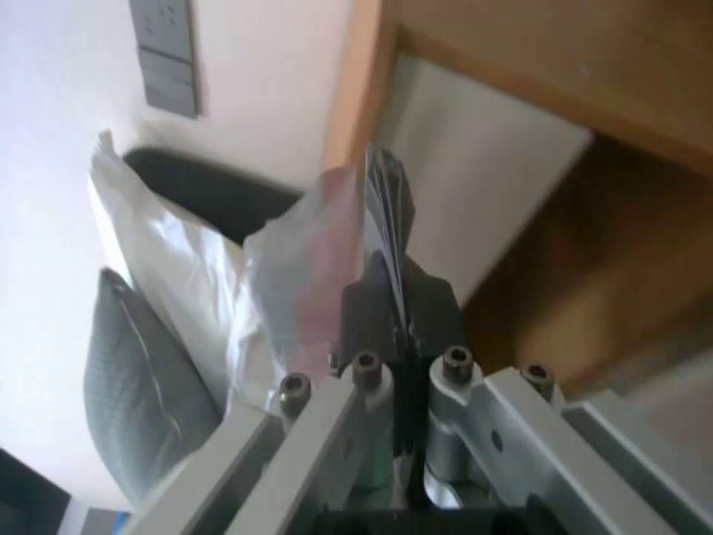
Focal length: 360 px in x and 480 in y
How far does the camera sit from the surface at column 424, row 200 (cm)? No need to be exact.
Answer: 30 cm.
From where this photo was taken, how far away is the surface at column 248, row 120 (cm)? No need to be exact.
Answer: 66 cm.
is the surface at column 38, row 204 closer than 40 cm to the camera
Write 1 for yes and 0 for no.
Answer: 0
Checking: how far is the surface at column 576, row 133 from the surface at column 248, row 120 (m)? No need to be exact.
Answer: 0.56 m.
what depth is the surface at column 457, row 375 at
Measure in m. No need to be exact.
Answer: 0.09 m.
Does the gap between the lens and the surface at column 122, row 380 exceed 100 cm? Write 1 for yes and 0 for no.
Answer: 0
